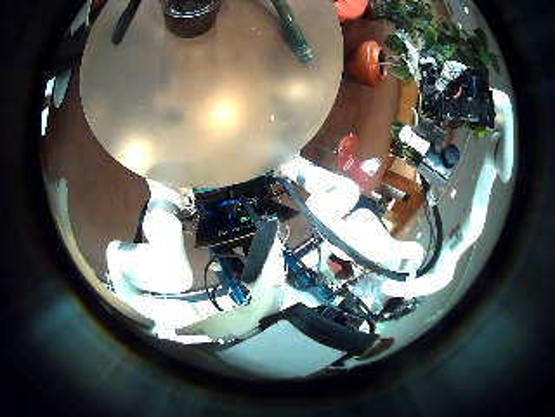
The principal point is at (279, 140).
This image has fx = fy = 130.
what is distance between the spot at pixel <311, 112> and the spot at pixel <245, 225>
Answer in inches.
17.9 inches.
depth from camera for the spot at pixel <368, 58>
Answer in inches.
48.7 inches.
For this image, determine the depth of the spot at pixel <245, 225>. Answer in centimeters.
39.3 centimeters.
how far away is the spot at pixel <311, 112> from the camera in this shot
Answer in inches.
17.9 inches.
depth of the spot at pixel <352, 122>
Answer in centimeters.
211.9 centimeters.
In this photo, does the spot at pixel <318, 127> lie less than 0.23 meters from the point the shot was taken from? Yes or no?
No.
